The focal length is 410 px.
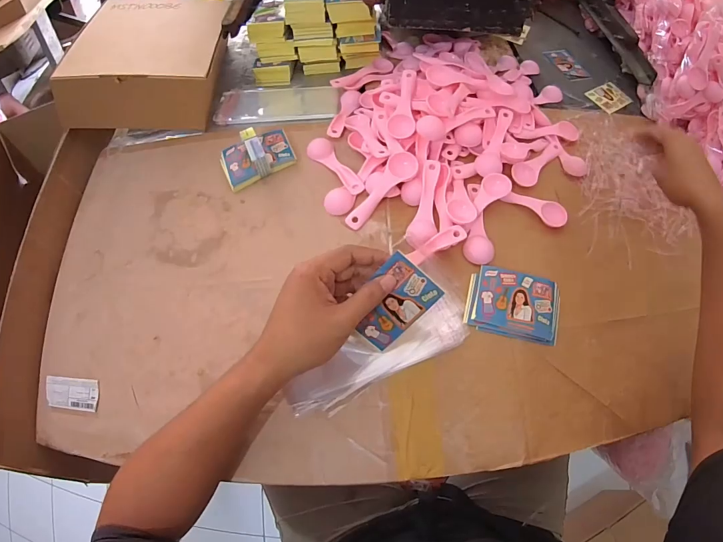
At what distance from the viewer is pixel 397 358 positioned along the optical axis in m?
0.405

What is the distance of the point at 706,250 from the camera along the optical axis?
0.317 meters

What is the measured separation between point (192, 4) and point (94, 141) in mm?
283

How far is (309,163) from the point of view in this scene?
514mm

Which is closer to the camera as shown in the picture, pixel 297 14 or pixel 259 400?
pixel 259 400

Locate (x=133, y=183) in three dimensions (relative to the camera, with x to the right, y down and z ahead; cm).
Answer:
(-33.4, -11.9, 52.0)

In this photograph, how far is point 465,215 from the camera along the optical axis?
0.451 m

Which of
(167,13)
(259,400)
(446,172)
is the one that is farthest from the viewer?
(167,13)

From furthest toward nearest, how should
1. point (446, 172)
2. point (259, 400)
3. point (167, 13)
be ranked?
point (167, 13) > point (446, 172) > point (259, 400)

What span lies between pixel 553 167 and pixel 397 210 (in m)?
0.226

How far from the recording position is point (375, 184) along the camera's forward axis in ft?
1.571

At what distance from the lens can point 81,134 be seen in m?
0.565

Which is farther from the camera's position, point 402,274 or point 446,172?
point 446,172

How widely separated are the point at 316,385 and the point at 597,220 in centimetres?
39.2

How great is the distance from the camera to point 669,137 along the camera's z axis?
35.7 centimetres

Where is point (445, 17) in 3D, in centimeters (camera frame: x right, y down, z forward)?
(10.8, -34.5, 47.4)

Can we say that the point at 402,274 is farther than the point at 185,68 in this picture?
No

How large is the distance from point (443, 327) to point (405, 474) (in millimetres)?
157

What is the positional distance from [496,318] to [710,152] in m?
0.430

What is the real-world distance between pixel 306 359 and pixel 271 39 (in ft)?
1.566

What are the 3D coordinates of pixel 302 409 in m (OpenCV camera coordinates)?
(-0.060, 0.137, 0.387)

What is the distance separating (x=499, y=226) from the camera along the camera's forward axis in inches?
18.14

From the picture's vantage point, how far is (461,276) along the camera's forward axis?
17.26 inches
